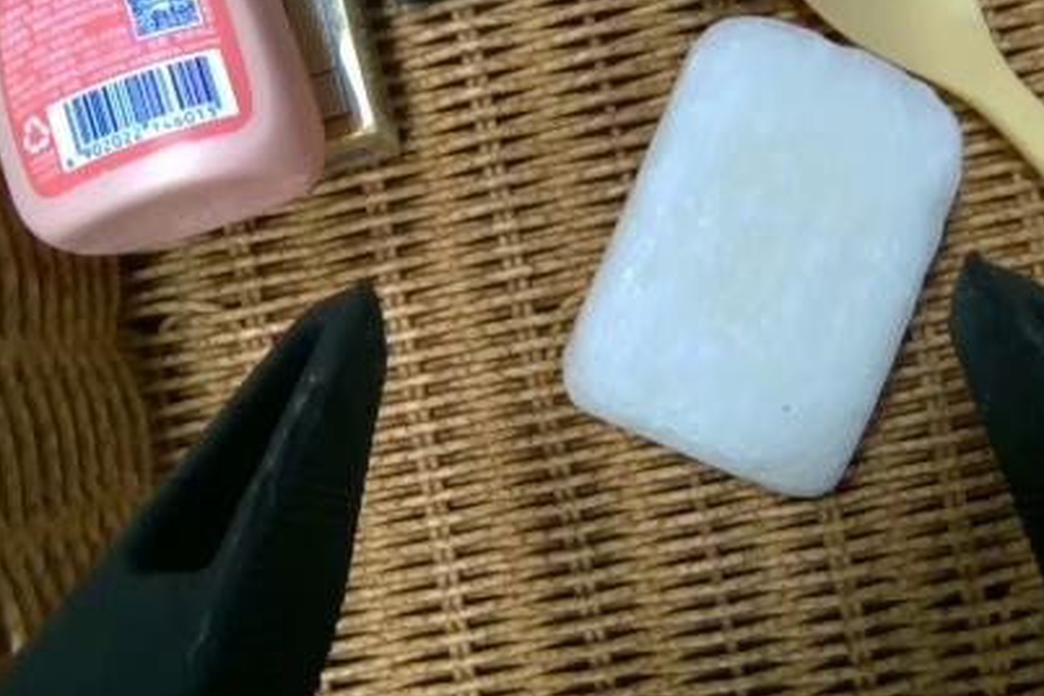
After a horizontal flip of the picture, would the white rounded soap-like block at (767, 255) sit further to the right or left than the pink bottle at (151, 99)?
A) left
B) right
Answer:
A
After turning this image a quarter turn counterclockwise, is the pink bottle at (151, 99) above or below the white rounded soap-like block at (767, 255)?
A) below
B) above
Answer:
A
